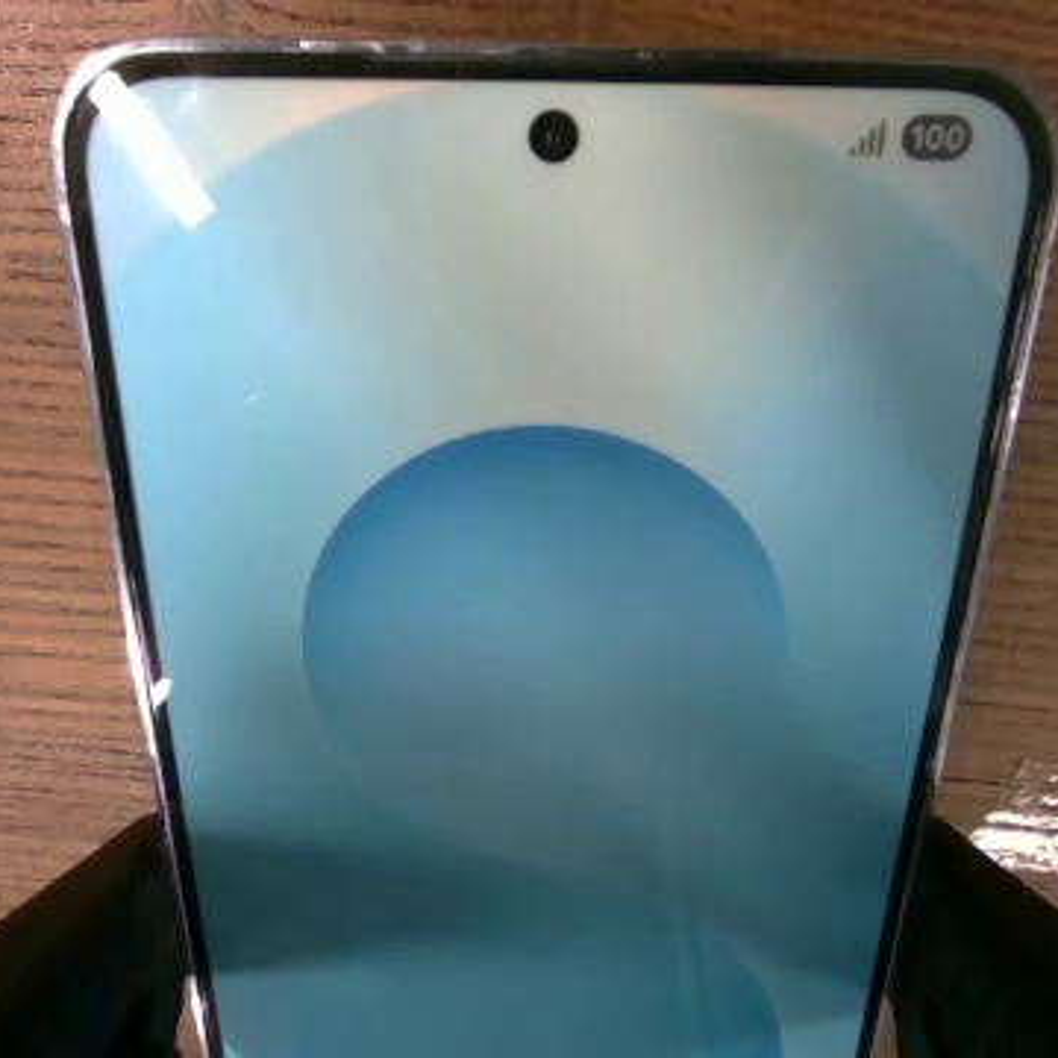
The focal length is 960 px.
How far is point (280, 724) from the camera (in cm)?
8.3
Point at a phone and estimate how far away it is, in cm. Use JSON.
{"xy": [559, 318], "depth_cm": 7.1}
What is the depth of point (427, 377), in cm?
7.2
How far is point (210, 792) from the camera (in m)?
0.09
